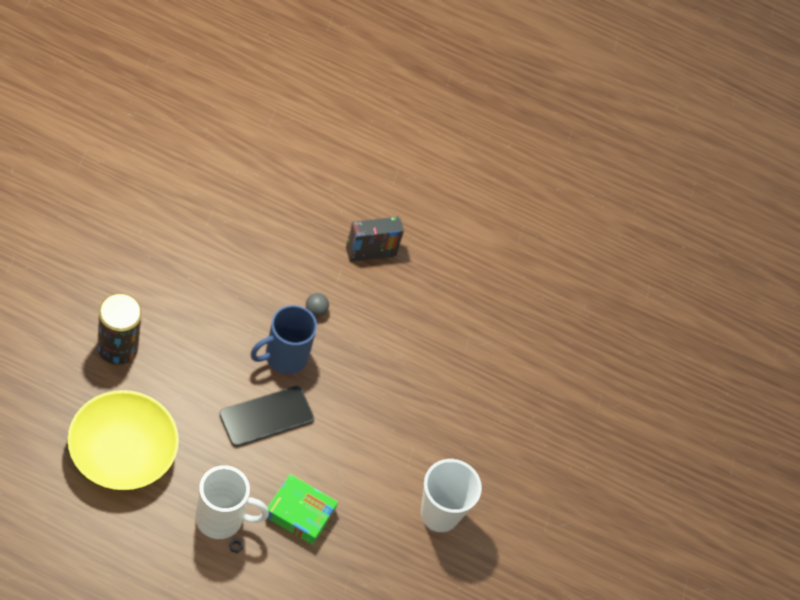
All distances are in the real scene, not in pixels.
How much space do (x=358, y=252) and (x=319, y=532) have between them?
51.1cm

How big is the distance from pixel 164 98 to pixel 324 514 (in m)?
0.836

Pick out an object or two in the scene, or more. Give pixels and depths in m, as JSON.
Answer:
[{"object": "mug", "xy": [288, 340], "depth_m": 3.086}, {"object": "box", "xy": [374, 239], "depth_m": 3.137}]

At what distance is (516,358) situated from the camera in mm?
3145

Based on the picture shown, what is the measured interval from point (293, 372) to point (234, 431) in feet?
0.485

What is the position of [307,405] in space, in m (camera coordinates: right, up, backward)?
(-0.149, -0.170, -3.028)

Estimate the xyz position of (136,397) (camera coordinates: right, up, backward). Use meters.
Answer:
(-0.415, -0.153, -2.955)

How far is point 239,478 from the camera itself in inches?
112.26

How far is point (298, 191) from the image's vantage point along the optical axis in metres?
3.240

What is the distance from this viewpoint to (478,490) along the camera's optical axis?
9.483 ft

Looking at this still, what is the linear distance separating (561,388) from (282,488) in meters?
0.518

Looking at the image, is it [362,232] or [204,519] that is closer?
[204,519]

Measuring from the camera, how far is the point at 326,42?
11.188ft

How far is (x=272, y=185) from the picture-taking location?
10.620 feet

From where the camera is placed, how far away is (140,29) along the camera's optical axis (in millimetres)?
3356

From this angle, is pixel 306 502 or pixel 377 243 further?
pixel 377 243

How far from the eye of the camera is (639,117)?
3442mm

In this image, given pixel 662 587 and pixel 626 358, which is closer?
pixel 662 587
